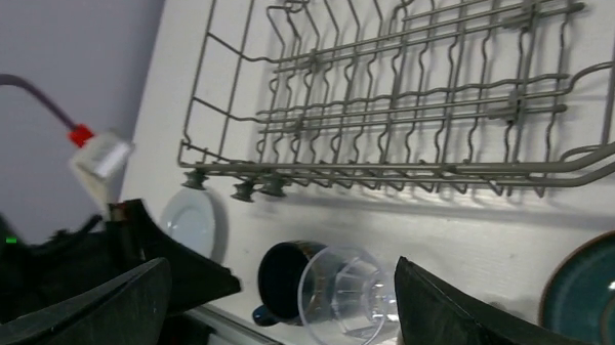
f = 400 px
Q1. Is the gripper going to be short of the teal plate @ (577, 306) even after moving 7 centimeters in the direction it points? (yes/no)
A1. No

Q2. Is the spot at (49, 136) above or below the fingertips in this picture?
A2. The spot at (49, 136) appears above the fingertips in the picture.

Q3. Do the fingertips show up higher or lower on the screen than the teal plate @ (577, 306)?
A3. In the picture, the fingertips appear higher than the teal plate @ (577, 306).

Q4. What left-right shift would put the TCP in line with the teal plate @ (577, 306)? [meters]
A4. Probably 0.201 meters right.

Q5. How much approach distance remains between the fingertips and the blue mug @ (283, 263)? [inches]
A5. I'd say 5.9 inches.

